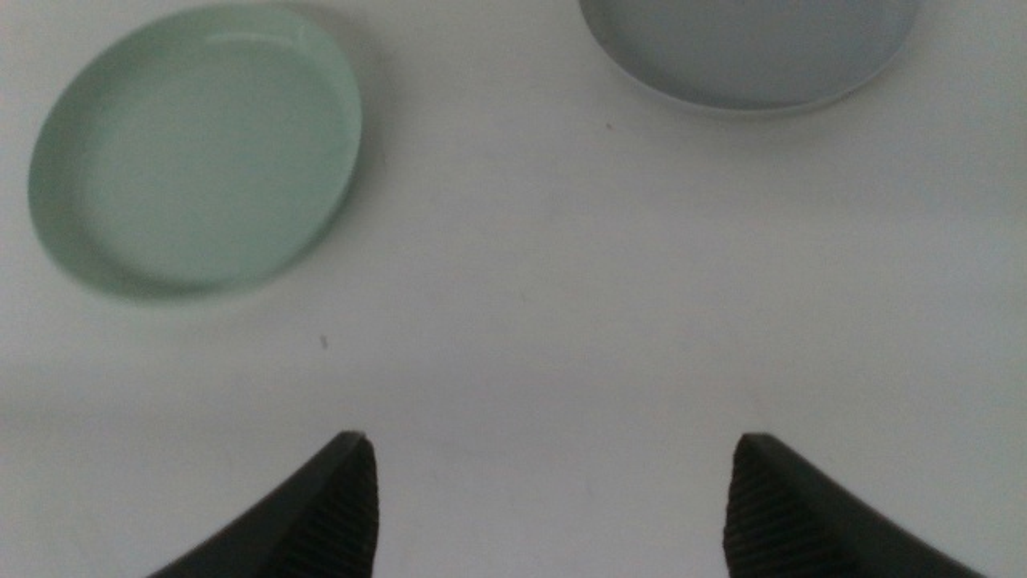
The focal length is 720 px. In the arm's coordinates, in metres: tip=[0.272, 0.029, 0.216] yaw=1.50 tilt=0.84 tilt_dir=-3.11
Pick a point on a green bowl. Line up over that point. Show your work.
Green bowl: pixel (198, 148)
Spot straight below the gripper: below the picture
Offset right in the picture ~ -0.212 m
Offset up in the picture ~ 0.243 m
Picture right, in the arm's axes = (cos(yaw), sin(yaw)) = (cos(1.50), sin(1.50)) = (0.071, 0.997)
Picture up, in the arm's axes = (-sin(yaw), cos(yaw)) = (-0.997, 0.071)
Move = offset right * picture right + offset up * picture up = -0.212 * (0.071, 0.997) + 0.243 * (-0.997, 0.071) = (-0.257, -0.194) m
New position = tip + move = (0.272, 0.029) + (-0.257, -0.194) = (0.015, -0.165) m
Length of the move = sqrt((-0.257)**2 + (-0.194)**2) = 0.322 m
Lined up before moving (within 0.02 m)? 0.322 >= 0.02, so no
